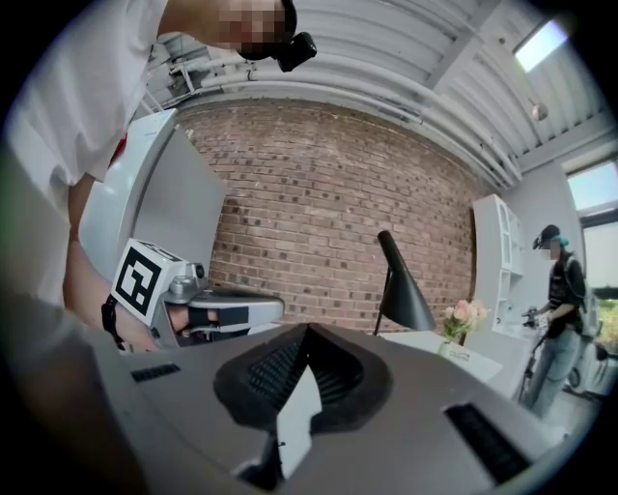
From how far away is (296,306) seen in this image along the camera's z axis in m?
0.81

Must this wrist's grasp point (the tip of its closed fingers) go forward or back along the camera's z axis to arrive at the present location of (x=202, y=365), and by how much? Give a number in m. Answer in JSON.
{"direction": "back", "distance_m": 0.063}

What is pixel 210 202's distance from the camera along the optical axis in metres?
0.66

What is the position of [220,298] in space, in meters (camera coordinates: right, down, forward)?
(-0.095, 0.055, 0.138)

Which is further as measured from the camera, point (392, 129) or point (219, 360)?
point (392, 129)

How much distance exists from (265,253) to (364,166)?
3.021ft

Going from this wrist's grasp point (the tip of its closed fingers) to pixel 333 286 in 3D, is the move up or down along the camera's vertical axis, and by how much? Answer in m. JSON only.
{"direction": "down", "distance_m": 0.183}

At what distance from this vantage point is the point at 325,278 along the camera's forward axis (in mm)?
845

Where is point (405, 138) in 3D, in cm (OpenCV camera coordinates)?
(90.8, -102.7, 105.1)

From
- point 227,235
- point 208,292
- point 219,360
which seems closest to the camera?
point 219,360

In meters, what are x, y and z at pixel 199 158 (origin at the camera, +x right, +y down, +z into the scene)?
(-0.475, -0.385, 0.486)

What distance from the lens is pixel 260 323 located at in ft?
0.48

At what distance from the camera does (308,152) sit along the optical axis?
931 mm

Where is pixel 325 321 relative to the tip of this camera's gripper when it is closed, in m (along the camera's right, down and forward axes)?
(0.106, 0.393, 0.711)

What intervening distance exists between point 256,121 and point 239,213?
0.83m

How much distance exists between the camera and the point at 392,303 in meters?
0.32

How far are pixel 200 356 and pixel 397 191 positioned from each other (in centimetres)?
123.9

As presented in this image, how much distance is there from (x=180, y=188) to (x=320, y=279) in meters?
0.81

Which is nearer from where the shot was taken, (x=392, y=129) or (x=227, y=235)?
(x=227, y=235)

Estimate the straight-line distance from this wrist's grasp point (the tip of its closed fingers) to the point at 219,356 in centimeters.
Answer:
6.4

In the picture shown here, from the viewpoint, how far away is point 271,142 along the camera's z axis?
923 millimetres

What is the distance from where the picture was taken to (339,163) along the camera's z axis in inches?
36.96

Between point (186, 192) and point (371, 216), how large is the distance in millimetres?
1009

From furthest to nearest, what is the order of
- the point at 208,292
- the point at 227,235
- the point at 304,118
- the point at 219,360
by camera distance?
the point at 304,118 → the point at 227,235 → the point at 208,292 → the point at 219,360

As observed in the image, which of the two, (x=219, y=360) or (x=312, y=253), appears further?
(x=312, y=253)

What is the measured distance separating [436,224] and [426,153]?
75.2 centimetres

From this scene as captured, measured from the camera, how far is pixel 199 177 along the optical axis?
0.53 m
